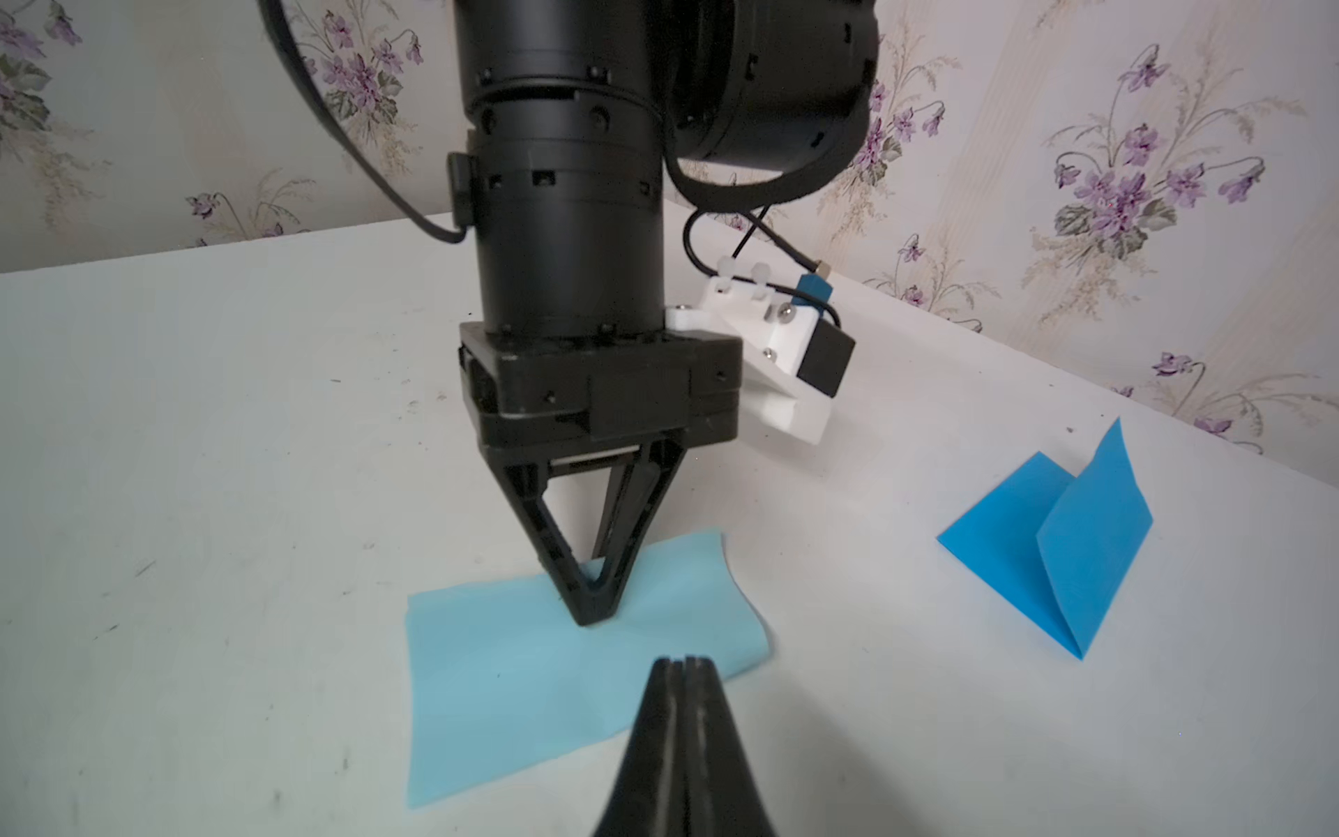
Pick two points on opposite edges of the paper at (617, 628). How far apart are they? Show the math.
Actual span: about 12.2 cm
Opposite edges: (413, 702), (735, 586)
Span in pixels = sqrt((735 - 413)^2 + (702 - 586)^2) = 342 px
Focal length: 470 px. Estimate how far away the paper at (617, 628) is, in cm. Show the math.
Distance = focal length * actual span / span in pixels = 470 * 12.2 / 342 = 16.8 cm
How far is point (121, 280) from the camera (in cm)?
33.3
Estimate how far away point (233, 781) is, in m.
0.14
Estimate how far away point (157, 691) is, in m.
0.15
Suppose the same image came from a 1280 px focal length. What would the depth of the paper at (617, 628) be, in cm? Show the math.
Distance = focal length * actual span / span in pixels = 1280 * 12.2 / 342 = 45.7 cm
